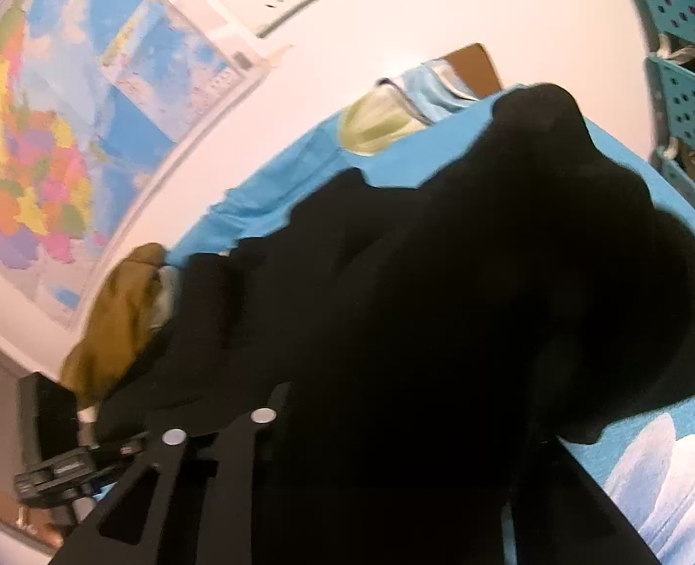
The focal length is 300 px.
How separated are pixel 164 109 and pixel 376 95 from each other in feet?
0.897

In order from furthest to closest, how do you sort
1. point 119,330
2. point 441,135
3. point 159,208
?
point 159,208 → point 119,330 → point 441,135

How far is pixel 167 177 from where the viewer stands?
1.206 ft

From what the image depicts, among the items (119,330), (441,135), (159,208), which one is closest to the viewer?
(441,135)

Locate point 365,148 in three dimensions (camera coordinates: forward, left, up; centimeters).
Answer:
(33.3, -2.1, 15.9)

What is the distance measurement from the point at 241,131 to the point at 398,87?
20.1 cm

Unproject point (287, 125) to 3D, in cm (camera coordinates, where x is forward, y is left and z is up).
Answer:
(33.7, 7.5, 19.6)

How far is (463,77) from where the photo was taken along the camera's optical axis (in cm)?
27.3

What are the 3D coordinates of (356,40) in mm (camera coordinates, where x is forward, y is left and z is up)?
(258, -9, 273)

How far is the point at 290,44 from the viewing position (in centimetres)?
25.8

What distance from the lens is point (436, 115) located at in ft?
0.949

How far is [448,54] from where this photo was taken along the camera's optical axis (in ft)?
0.859

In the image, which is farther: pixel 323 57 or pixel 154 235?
pixel 154 235

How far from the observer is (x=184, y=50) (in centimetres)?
23.9

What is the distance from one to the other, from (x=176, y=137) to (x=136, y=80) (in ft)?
0.356

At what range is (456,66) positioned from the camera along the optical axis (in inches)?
10.52

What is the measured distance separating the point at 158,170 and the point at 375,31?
1.131 feet

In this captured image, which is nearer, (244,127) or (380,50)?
(380,50)

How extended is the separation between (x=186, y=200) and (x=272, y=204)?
0.479ft

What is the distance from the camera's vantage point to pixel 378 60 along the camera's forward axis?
10.94 inches

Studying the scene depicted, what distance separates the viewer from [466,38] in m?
0.247

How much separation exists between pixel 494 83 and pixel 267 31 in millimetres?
274

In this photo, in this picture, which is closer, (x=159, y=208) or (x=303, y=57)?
(x=303, y=57)
